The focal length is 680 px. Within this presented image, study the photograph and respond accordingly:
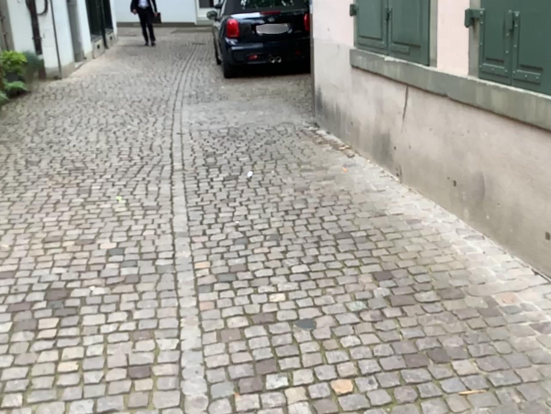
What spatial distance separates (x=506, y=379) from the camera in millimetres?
2511

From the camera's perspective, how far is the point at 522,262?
3428mm

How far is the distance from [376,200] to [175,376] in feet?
7.43

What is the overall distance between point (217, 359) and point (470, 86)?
2093 mm

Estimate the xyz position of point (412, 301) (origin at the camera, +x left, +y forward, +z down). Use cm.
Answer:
(-63, 315, 43)

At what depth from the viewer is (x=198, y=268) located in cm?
366

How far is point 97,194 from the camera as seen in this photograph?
16.4 ft

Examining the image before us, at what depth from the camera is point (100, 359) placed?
2797 mm

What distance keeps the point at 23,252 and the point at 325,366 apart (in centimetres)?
209

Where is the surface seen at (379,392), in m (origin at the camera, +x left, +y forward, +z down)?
(-0.38, 2.50, 0.67)

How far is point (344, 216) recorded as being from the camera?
4288 mm

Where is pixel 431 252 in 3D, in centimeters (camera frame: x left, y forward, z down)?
(-84, 366, 24)

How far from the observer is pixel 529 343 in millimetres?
2730

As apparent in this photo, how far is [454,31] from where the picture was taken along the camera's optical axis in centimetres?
391

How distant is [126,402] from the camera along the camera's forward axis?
2.53 metres

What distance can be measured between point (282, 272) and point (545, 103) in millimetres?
1525
